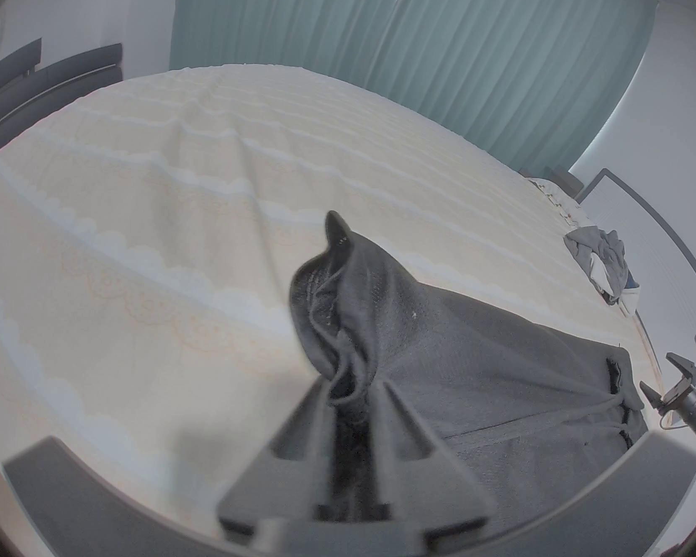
For this image, determine the depth of point 185,273.
=> 3.6 inches
Say which is nearer to the lens: point 210,256 or point 273,399.
=> point 273,399
what depth is point 159,245 at
=> 3.6 inches
Could you estimate how far point 409,119 is from the camera?
=> 24.6 inches
Which one's further back, point 427,230 or point 163,214?
=> point 427,230
